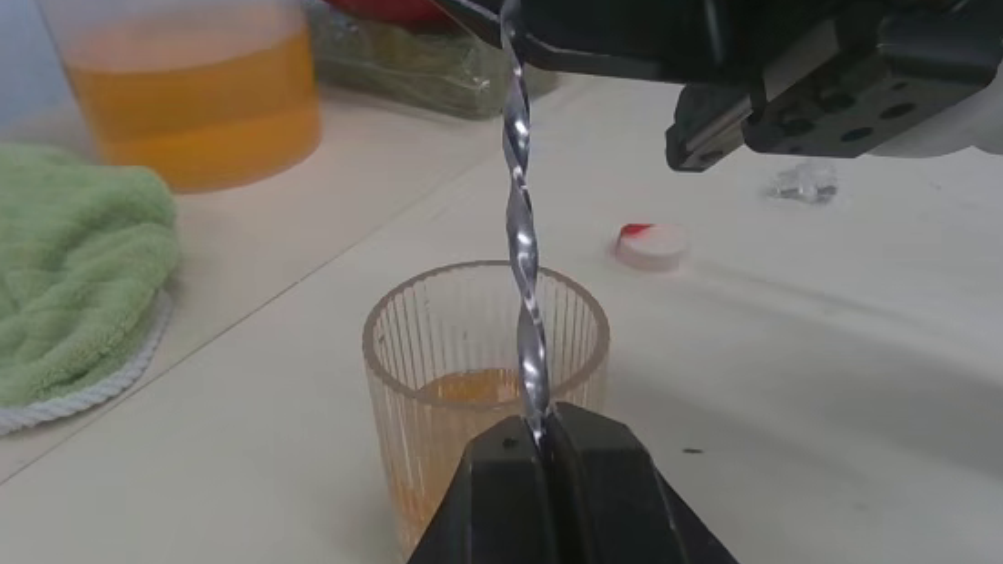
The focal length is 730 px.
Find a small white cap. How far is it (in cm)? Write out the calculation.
Location: (654, 244)
Opposite edges: (614, 248), (687, 248)
Size in the image = 687 − 614 = 73 px
Real size ≈ 3.8 cm
Depth = focal length × real size ÷ size in the image = 730 × 3.8 ÷ 73 = 38.0 cm
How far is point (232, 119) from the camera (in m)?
0.456
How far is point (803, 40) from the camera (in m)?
0.132
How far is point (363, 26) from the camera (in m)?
0.552
